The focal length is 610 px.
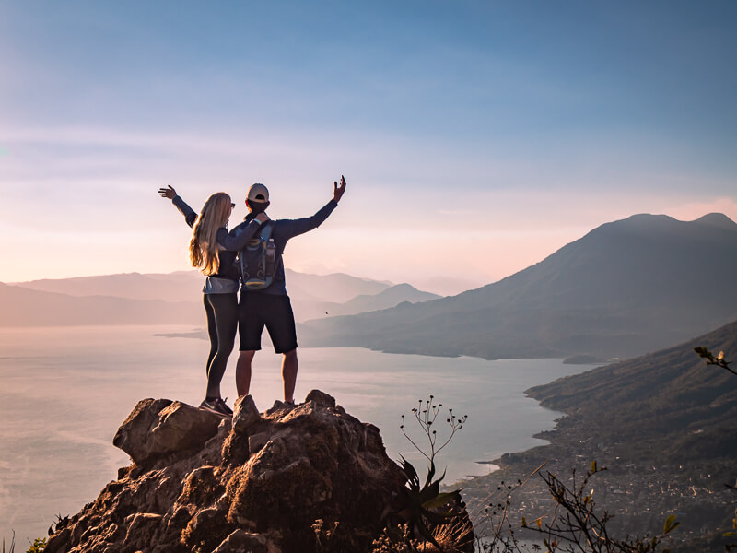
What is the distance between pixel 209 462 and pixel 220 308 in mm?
1448

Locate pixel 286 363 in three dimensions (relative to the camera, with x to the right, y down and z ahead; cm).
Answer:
(-79, 84, 588)

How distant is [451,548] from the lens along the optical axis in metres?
4.23

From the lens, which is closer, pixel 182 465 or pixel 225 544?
pixel 225 544

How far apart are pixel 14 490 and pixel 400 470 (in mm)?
88853

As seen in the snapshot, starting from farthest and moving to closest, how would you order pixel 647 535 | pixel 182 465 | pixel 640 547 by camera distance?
pixel 182 465, pixel 647 535, pixel 640 547

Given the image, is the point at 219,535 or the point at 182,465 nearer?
the point at 219,535

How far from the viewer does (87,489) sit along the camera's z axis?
7400cm

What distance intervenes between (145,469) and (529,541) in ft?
232

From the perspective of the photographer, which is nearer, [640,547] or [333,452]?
[640,547]

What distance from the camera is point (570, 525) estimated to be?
2.88 m

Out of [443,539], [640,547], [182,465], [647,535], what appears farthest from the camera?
[182,465]

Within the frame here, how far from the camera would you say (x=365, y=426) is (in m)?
4.93

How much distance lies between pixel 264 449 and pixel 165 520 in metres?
1.04

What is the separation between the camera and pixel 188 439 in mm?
5285

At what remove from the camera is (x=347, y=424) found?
4.68m

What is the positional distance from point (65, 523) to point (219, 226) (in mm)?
2961

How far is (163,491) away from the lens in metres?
4.91

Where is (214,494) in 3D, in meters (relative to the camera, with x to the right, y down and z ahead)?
(-1.11, 1.56, 4.38)

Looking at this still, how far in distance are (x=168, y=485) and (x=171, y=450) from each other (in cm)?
43

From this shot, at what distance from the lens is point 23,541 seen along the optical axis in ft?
176

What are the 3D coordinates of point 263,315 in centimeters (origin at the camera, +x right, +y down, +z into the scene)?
(-99, 37, 573)

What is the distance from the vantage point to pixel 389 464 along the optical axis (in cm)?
473
